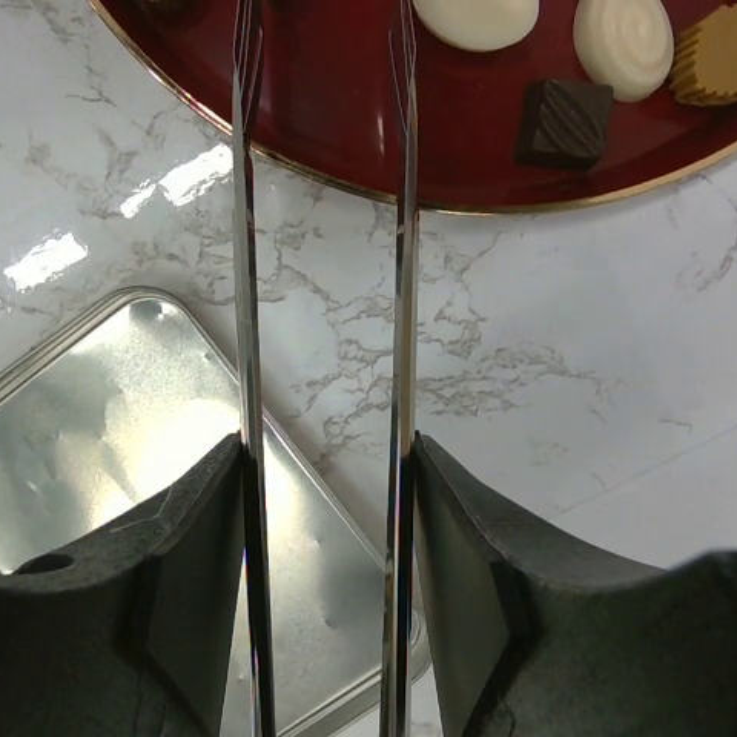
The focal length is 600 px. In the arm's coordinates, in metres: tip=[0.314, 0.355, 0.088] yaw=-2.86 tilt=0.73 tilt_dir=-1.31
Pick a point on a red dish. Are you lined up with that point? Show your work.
Red dish: pixel (326, 123)
Going straight down, the gripper lands at: (325, 398)
Error right in the image ≈ 0.002 m
Error up in the image ≈ 0.095 m
Image right, in the arm's axes = (cos(yaw), sin(yaw)) = (cos(-2.86), sin(-2.86)) = (-0.961, -0.278)
Image up, in the arm's axes = (-sin(yaw), cos(yaw)) = (0.278, -0.961)
Move = error right × image right + error up × image up = 0.002 × (-0.961, -0.278) + 0.095 × (0.278, -0.961) = (0.024, -0.092) m
Goal = tip + move = (0.314, 0.355) + (0.024, -0.092) = (0.338, 0.263) m
Distance to move = √(0.024² + (-0.092)²) = 0.095 m
Lined up (within 0.02 m)? 0.095 ≥ 0.02, so no
